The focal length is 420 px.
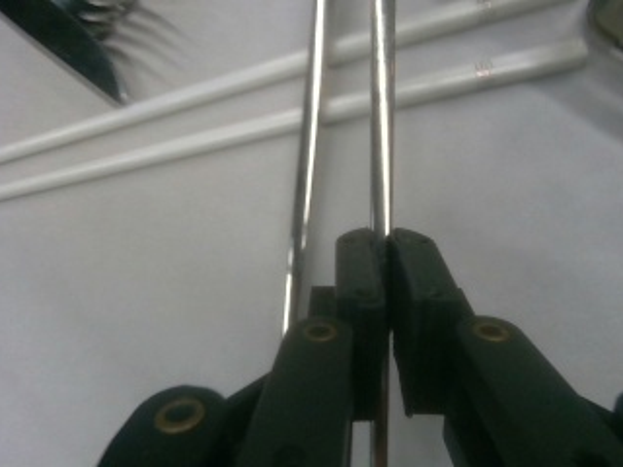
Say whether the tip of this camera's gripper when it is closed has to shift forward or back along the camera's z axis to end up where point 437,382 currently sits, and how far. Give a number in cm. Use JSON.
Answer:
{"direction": "back", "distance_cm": 3.9}

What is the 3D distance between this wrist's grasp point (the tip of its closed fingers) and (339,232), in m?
0.023

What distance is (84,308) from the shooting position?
0.473ft

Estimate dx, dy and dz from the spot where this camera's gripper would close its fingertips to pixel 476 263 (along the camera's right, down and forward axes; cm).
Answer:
(3.1, 0.2, 1.0)

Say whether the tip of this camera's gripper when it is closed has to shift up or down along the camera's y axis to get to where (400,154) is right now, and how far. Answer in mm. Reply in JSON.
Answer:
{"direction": "up", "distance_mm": 31}

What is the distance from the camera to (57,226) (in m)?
0.151

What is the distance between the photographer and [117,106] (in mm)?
155

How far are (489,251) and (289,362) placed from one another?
83mm

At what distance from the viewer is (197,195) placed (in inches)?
5.61

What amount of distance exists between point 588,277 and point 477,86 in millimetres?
66

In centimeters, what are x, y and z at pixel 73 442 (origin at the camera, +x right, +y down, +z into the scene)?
(-7.4, 6.6, 13.8)

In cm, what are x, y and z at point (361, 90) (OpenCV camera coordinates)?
(1.6, -4.7, 13.7)

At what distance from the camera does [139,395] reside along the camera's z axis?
13.6 centimetres

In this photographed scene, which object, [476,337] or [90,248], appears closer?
[476,337]

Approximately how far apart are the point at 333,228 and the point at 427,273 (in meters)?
0.056

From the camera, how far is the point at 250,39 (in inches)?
5.83

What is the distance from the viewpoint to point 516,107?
0.412ft

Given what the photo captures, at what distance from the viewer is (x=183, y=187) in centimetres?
14.4

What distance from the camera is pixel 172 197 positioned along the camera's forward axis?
14.4 centimetres

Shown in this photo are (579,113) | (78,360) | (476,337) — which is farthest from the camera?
(78,360)

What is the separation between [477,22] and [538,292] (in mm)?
88

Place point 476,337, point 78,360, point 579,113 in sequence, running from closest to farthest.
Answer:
1. point 476,337
2. point 579,113
3. point 78,360

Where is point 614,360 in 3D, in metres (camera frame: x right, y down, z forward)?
(0.083, 0.035, 0.109)

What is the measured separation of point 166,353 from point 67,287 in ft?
0.139

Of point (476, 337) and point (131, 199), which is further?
point (131, 199)

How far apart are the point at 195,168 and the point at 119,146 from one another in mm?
30
